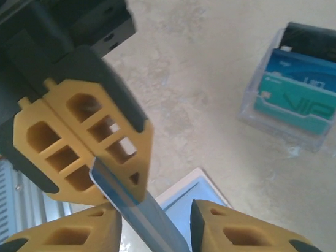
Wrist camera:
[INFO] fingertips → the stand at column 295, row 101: 27.0 cm
